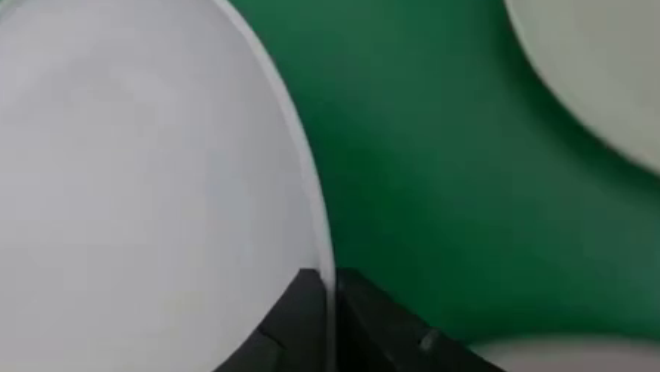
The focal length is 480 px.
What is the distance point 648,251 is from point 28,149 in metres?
0.230

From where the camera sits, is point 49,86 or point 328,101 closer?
point 49,86

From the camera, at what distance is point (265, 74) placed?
124 mm

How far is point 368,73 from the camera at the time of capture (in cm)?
21.8

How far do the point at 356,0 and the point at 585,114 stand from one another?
106 mm

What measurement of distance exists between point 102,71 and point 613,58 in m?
0.179

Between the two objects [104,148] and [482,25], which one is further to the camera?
[482,25]

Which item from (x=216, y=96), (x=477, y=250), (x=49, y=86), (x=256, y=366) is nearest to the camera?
(x=256, y=366)

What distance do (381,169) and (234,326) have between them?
0.108 meters

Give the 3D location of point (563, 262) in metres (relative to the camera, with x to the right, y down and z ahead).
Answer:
(0.087, 0.029, 0.189)

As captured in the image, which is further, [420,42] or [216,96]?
[420,42]

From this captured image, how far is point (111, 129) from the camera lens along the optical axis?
15.8 centimetres

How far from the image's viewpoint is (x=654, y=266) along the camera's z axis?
7.08 inches

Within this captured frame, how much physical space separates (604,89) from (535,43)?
2.9 cm

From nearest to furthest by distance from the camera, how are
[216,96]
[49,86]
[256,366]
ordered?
1. [256,366]
2. [216,96]
3. [49,86]

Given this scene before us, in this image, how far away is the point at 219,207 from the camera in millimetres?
137

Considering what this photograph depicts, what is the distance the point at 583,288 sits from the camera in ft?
0.611

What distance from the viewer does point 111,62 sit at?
159mm

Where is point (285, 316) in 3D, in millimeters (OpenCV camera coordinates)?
(-7, 22, 78)

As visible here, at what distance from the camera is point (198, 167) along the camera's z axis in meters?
0.142

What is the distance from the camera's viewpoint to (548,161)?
0.633ft

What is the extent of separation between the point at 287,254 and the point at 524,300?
0.115m

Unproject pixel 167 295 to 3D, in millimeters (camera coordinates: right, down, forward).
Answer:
(-50, 34, 141)
